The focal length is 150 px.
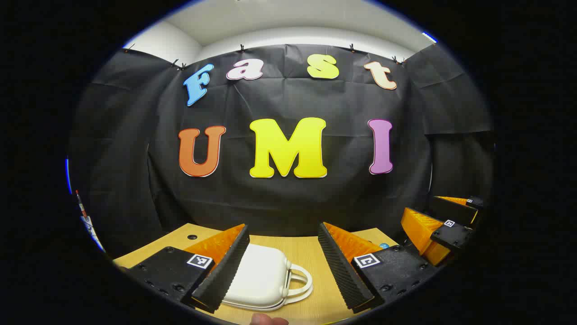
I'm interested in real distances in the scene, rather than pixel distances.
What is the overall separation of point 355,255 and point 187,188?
31.58 inches

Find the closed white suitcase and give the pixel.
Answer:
[261,282]

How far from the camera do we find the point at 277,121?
2.029 ft

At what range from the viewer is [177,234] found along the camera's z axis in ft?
1.54

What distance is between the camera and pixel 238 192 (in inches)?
24.81

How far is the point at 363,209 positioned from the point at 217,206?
0.73 m

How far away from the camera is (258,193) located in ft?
2.04

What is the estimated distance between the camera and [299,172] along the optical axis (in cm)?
61.1

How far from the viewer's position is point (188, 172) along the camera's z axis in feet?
2.08

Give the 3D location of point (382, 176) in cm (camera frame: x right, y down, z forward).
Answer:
(48.0, 6.3, 61.6)

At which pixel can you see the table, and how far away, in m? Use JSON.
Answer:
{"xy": [311, 257], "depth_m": 0.440}

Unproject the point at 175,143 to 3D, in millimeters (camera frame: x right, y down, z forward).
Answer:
(-640, -142, 632)

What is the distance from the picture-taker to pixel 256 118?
62.3 centimetres

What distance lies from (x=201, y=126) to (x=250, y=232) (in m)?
0.67

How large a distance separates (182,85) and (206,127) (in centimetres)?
49.1

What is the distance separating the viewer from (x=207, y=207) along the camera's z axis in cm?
62.8
